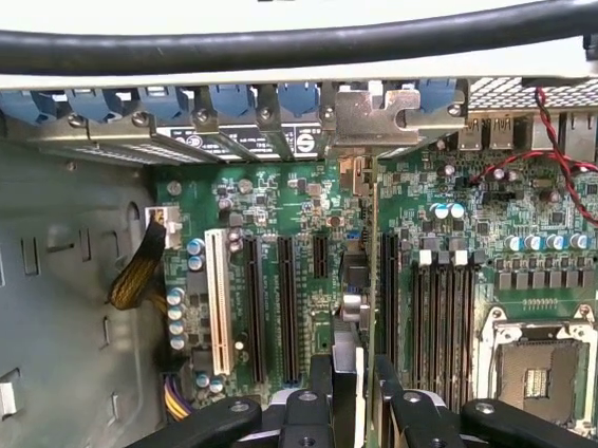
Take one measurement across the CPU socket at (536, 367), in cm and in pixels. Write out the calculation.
Physical size ≈ 8.0 cm
Edge pixels: (473, 364), (594, 370)
Apparent size = sqrt((594 - 473)^2 + (370 - 364)^2) = 121 px
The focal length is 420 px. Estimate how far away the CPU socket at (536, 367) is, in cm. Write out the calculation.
Distance from the camera = focal length * physical size / apparent size = 420 * 8.0 / 121 = 27.8 cm
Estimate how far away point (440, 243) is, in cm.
25.0
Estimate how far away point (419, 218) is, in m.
0.248
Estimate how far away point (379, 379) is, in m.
0.131
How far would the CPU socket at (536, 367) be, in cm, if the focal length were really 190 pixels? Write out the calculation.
Distance from the camera = focal length * physical size / apparent size = 190 * 8.0 / 121 = 12.6 cm
